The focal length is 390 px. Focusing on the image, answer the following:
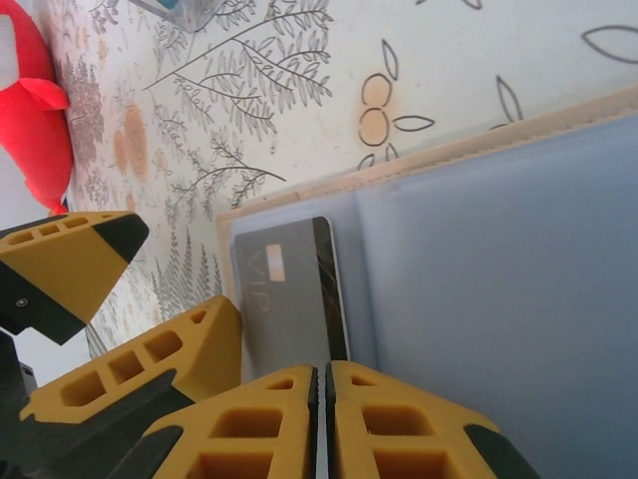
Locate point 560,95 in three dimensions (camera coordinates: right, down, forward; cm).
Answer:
(3.9, -2.3, 6.2)

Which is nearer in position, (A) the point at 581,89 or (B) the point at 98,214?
(A) the point at 581,89

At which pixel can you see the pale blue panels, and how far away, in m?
(497, 299), 0.076 m

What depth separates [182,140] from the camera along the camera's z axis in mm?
184

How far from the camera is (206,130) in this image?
16.3 centimetres

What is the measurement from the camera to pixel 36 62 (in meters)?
0.388

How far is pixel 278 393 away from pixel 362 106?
0.067 m

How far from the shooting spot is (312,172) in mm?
114

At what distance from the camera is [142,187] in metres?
0.249

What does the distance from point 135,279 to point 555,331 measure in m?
0.306

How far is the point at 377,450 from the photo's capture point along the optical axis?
5.7 centimetres

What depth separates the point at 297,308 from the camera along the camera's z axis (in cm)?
11.8

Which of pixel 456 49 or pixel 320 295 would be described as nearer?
pixel 456 49

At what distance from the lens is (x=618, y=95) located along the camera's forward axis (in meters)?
0.057

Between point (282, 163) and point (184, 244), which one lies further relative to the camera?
point (184, 244)

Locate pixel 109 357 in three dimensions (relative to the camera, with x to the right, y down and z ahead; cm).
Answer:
(-6.3, 3.5, 11.6)

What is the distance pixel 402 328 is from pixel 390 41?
66mm

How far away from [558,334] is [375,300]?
0.042m
